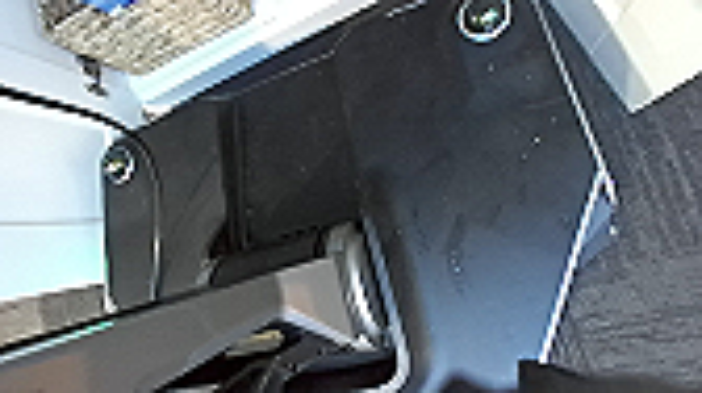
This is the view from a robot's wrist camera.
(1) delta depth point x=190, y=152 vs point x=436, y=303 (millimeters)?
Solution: Depth difference is 149 mm.
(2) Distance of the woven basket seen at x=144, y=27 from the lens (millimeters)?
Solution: The woven basket seen at x=144, y=27 sits about 644 mm away.
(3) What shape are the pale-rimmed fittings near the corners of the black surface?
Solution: They are round.
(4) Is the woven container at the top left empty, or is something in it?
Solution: It appears to have something blue in it.
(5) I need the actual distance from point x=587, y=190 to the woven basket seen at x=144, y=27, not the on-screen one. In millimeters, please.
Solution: It's about 721 mm.
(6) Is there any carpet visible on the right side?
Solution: Yes, dark grey carpet.
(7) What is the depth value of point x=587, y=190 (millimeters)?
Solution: I'd say 348 mm.
